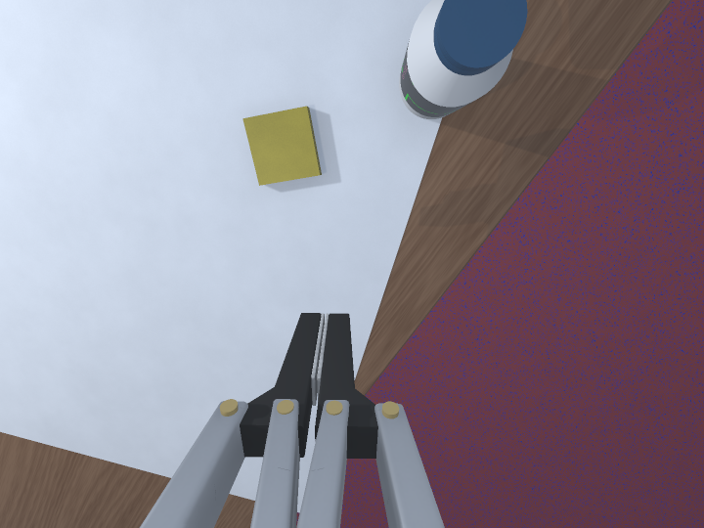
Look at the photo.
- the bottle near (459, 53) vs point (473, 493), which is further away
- Point (473, 493).
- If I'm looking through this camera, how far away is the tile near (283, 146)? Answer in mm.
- 228 mm.
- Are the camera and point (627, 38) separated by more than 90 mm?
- Yes.
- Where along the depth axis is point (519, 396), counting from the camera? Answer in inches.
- 53.0 in.
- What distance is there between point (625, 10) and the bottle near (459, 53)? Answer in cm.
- 16.5 cm.
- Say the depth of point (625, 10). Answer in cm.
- 19.8 cm.
